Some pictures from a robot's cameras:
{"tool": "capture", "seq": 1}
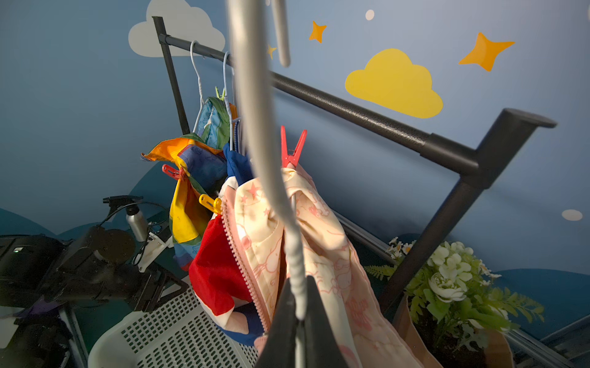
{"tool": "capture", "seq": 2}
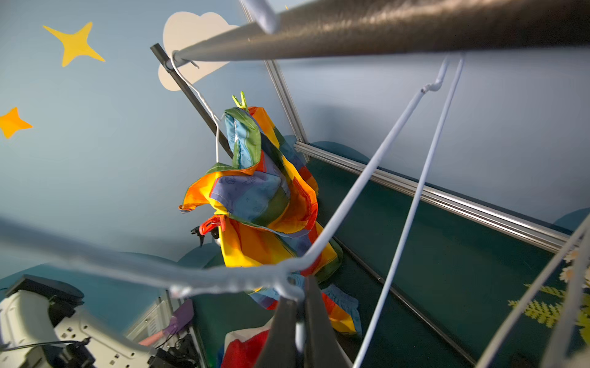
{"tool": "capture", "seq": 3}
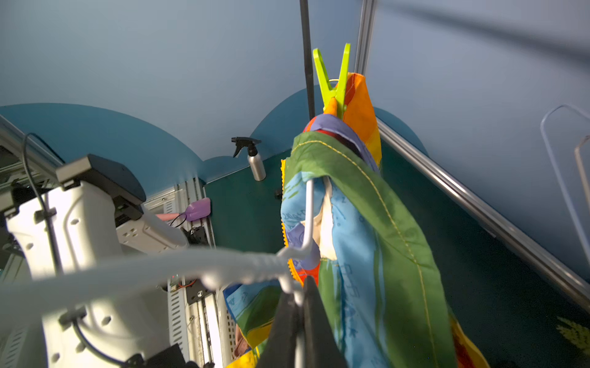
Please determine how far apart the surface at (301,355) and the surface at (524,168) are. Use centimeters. 67.2 centimeters
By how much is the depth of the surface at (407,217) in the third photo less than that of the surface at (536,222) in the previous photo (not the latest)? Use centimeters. 35.1 centimeters
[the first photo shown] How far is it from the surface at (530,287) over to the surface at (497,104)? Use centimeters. 42.0 centimeters
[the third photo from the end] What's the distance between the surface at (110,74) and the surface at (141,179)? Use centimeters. 33.0 centimeters
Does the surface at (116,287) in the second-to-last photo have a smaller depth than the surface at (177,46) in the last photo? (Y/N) N
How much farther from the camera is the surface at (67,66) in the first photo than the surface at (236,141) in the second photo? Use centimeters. 11.0 centimeters
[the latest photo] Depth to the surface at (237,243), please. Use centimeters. 63.9 centimeters
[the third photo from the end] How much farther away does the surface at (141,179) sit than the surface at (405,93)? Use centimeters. 22.8 centimeters
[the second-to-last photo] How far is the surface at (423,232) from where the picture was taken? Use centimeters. 58.4 centimeters
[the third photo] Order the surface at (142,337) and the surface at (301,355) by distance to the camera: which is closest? the surface at (301,355)
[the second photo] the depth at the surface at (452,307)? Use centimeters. 45.4 centimeters
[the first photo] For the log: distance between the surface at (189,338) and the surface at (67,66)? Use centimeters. 68.6 centimeters
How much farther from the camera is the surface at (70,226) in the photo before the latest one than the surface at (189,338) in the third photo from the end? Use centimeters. 10.6 centimeters
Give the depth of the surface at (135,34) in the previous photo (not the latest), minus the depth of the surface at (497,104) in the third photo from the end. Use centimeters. 12.3 centimeters
